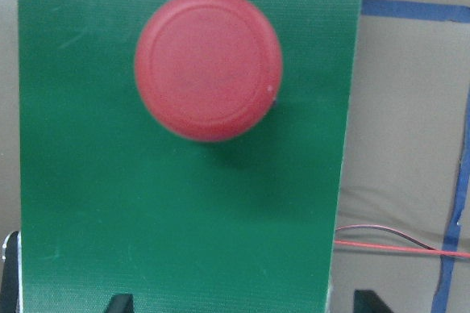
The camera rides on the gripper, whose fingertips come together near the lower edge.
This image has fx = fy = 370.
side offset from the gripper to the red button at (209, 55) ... left by 13mm
